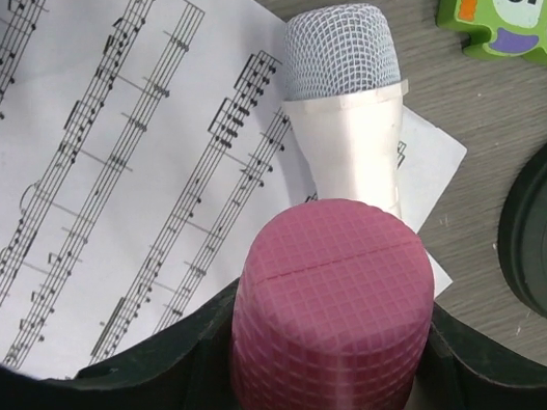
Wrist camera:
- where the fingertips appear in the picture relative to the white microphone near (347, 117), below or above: Below
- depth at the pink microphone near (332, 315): 3 inches
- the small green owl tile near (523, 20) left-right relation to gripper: Right
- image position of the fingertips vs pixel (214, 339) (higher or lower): Higher
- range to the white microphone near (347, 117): 6 inches
